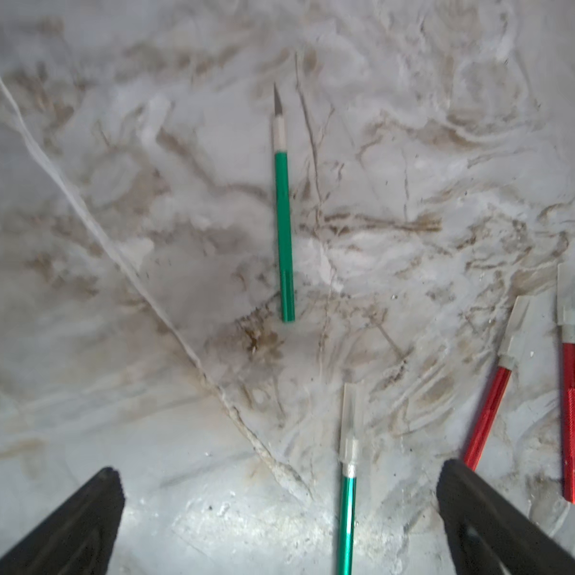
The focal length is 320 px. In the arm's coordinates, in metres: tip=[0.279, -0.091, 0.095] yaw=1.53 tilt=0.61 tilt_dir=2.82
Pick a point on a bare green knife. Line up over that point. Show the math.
Bare green knife: pixel (281, 223)
Where the gripper would land: (245, 413)
Gap right in the picture ≈ 0.021 m
Gap up in the picture ≈ 0.101 m
Picture right, in the arm's axes = (cos(yaw), sin(yaw)) = (cos(1.53), sin(1.53)) = (0.041, 0.999)
Picture up, in the arm's axes = (-sin(yaw), cos(yaw)) = (-0.999, 0.041)
Move = gap right · picture right + gap up · picture up = 0.021 · (0.041, 0.999) + 0.101 · (-0.999, 0.041) = (-0.100, 0.025) m
Target = tip + move = (0.279, -0.091) + (-0.100, 0.025) = (0.179, -0.066) m
Distance to move = √((-0.100)² + 0.025²) = 0.103 m
Lined up to begin with (within 0.02 m)? 0.103 ≥ 0.02, so no
